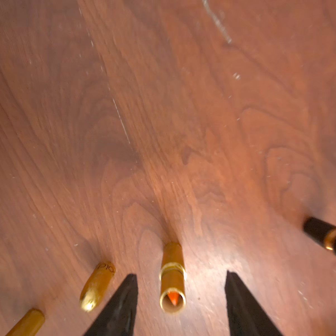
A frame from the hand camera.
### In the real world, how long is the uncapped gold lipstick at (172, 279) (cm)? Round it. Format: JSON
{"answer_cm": 6}

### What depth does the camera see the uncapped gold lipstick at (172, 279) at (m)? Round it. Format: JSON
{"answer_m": 0.13}

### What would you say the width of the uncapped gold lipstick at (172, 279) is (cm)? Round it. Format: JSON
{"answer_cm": 2}

